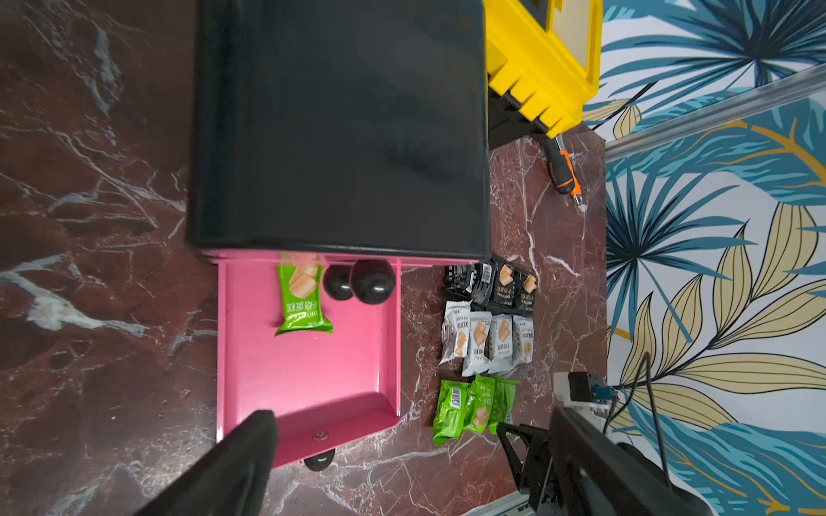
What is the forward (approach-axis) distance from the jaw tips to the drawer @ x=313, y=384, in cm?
About 15.6 cm
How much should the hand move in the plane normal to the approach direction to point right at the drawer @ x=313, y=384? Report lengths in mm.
105 mm to the left, 164 mm down
